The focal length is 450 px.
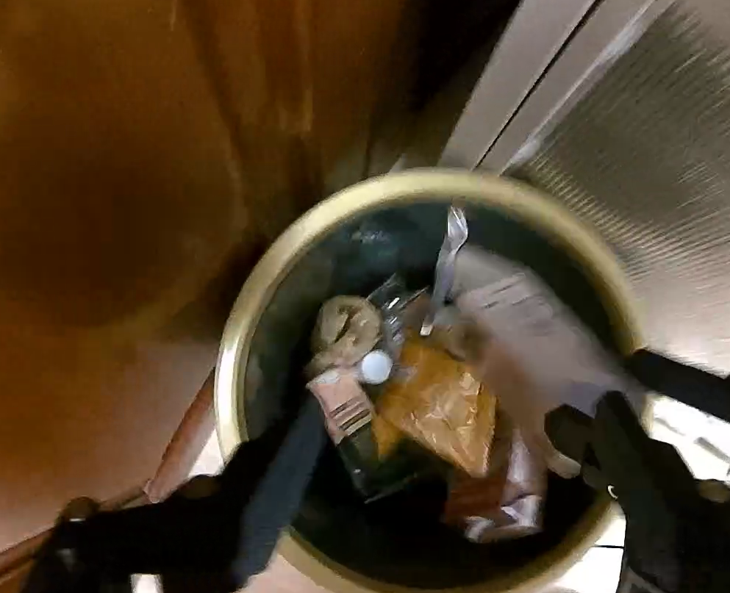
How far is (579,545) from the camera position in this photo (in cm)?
18.9

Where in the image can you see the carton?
(528, 325)

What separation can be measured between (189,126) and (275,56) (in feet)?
0.123

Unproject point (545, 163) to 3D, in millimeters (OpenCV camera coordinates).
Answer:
(78, -59, 182)

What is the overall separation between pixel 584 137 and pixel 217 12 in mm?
136

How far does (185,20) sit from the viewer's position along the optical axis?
3.69 inches

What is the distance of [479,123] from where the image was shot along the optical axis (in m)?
0.174

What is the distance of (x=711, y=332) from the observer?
196 millimetres

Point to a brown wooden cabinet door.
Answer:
[85,78]

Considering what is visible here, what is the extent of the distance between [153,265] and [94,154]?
68mm

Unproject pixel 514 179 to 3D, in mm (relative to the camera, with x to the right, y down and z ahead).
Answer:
(70, -56, 203)

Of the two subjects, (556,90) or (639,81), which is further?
(556,90)

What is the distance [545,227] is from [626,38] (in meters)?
0.113

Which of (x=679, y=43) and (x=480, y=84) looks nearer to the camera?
(x=679, y=43)

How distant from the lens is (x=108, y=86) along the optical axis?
0.291 feet

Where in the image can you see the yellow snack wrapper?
[438, 409]

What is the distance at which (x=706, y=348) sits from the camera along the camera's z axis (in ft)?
0.694

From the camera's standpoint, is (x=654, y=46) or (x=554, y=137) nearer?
(x=654, y=46)

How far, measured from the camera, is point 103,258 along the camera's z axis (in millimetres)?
133

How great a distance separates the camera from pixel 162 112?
0.113 m
